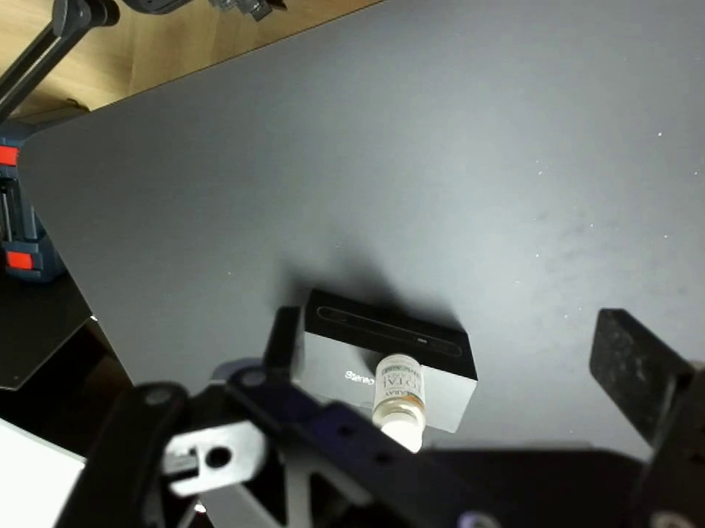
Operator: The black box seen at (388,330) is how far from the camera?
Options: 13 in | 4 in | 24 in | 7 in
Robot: 24 in
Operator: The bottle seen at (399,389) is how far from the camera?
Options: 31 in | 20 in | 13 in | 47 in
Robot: 20 in
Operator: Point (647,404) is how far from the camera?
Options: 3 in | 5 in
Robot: 5 in
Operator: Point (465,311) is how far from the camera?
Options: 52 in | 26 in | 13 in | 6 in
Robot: 26 in
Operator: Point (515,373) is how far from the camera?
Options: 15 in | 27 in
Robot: 27 in
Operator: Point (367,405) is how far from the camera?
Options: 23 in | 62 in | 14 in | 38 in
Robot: 23 in
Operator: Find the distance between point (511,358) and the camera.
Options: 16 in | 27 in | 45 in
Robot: 27 in
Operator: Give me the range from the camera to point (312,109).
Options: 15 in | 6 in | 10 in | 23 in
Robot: 23 in
